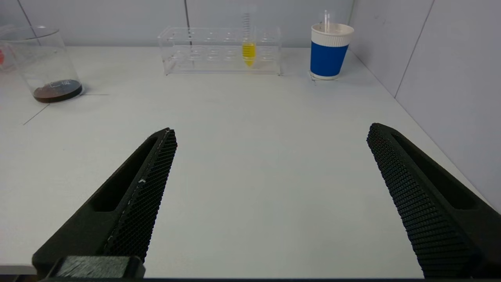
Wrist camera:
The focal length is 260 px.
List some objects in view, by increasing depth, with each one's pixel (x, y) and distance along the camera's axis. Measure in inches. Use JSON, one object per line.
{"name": "clear plastic cup", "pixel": [39, 54], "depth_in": 15.2}
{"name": "blue white paper cup", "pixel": [328, 49], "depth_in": 18.2}
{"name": "clear plastic tube", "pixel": [327, 24], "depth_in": 19.3}
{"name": "tube with yellow liquid", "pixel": [249, 44], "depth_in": 19.6}
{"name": "clear test tube rack", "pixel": [183, 50], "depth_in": 21.8}

